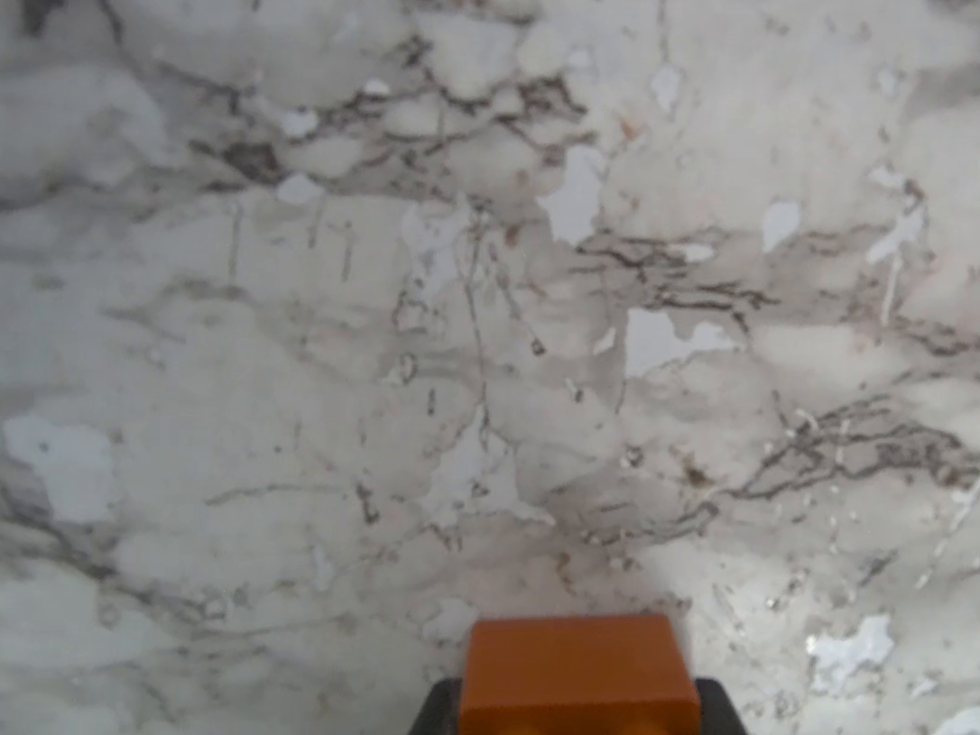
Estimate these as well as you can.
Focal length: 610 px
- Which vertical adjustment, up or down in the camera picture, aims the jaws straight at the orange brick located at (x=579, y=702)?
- In the picture, up.
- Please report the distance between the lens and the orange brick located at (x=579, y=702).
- About 8 centimetres from the camera.
